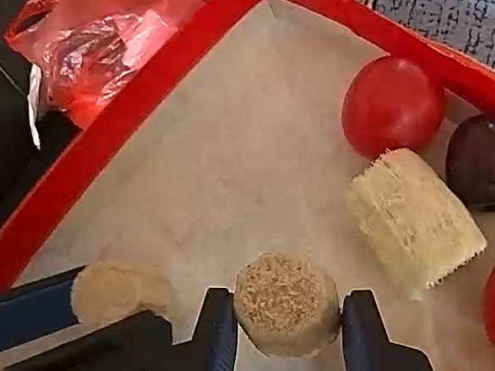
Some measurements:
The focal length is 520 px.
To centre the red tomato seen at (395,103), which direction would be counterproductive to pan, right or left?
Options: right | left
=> left
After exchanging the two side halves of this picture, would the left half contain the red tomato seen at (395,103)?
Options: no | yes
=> yes
